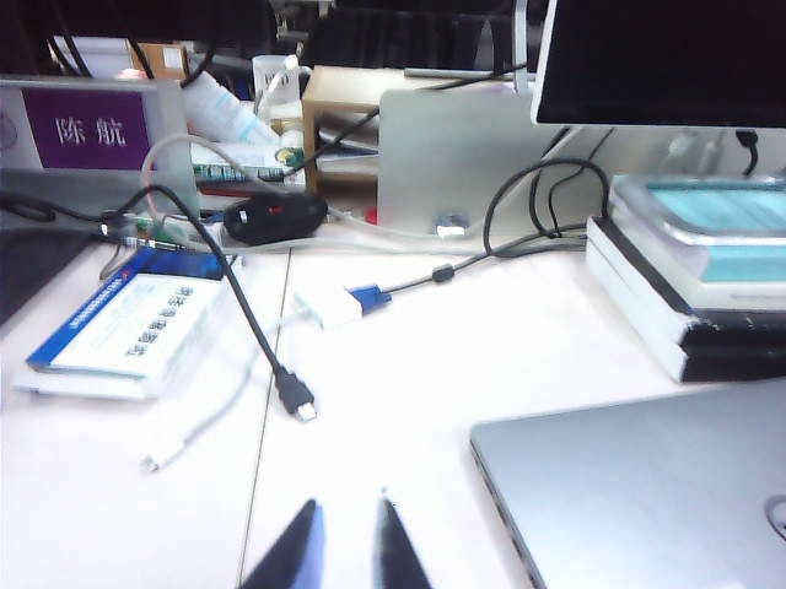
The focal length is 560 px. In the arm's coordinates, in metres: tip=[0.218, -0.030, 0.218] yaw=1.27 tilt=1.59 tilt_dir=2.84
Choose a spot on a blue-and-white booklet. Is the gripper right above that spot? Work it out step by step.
Blue-and-white booklet: pixel (123, 324)
Where the gripper would land: below the picture
Error right in the picture ≈ -0.201 m
Error up in the picture ≈ 0.294 m
Picture right, in the arm's axes = (cos(yaw), sin(yaw)) = (cos(1.27), sin(1.27)) = (0.296, 0.955)
Picture up, in the arm's axes = (-sin(yaw), cos(yaw)) = (-0.955, 0.296)
Move = error right × picture right + error up × picture up = -0.201 × (0.296, 0.955) + 0.294 × (-0.955, 0.296) = (-0.340, -0.105) m
New position = tip + move = (0.218, -0.030) + (-0.340, -0.105) = (-0.122, -0.135) m
Length of the move = √((-0.340)² + (-0.105)²) = 0.356 m
Lined up (within 0.02 m)? 0.356 ≥ 0.02, so no
